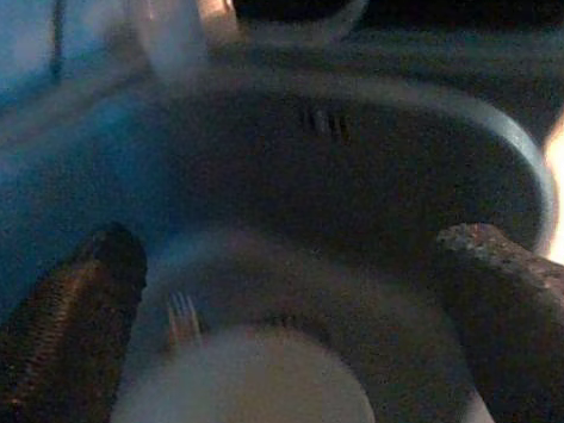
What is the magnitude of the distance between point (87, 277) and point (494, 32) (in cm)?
33.3

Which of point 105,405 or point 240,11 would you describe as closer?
point 105,405

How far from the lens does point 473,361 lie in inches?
3.54

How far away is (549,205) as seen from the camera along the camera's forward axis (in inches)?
8.12

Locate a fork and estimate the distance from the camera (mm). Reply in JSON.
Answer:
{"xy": [180, 312], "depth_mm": 436}

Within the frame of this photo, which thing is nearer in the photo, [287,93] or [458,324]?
[458,324]

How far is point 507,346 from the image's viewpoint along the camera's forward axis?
0.260ft

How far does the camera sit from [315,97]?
0.35 metres

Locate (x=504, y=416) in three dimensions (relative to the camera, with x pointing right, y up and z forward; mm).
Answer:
(36, -33, 80)

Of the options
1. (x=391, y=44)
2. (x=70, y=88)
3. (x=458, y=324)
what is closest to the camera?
(x=458, y=324)

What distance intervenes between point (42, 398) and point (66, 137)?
358mm

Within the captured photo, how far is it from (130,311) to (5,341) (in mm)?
28

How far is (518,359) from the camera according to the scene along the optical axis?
77mm

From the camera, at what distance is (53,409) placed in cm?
6.1

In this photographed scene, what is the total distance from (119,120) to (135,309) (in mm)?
340

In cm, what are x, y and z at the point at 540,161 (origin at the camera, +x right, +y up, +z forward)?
(11.8, 2.3, 23.0)

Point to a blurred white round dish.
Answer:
[246, 415]

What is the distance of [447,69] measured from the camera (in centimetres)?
31.7

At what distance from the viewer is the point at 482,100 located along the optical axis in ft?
0.92
